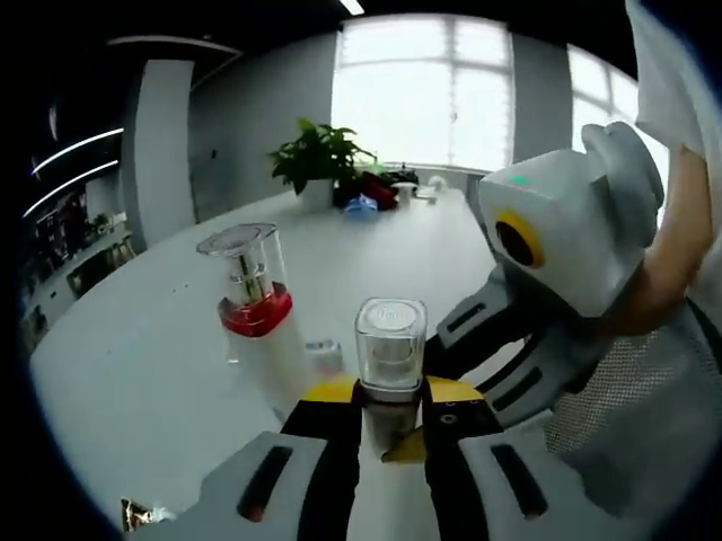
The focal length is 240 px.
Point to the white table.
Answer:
(124, 349)

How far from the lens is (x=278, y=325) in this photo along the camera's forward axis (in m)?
0.11

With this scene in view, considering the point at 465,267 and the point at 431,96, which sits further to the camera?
the point at 431,96

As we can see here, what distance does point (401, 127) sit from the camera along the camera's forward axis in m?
1.85

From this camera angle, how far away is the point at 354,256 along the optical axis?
490mm

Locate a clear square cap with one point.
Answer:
(392,345)

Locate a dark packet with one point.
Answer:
(138, 514)

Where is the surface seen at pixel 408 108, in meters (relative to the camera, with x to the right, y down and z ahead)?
(0.217, -1.518, 1.749)

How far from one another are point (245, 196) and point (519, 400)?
116.84 inches

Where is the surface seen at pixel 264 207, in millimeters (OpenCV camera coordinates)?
(-576, -335, 1009)

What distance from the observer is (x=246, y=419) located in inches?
6.45

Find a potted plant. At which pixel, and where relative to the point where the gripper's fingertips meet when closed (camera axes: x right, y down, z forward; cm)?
(316, 158), offset (-23.8, -47.1, 61.9)

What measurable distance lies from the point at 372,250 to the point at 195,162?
3331 mm

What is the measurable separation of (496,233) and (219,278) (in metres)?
0.13

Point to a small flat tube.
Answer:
(325,355)

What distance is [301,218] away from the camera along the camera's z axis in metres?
0.78

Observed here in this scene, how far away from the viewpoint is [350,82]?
5.554ft

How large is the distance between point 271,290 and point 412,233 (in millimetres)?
540

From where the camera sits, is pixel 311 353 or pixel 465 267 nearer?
pixel 311 353

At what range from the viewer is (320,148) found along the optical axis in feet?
2.51

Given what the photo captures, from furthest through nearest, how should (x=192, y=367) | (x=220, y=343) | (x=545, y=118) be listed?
(x=545, y=118)
(x=220, y=343)
(x=192, y=367)

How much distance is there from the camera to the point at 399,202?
3.367 feet
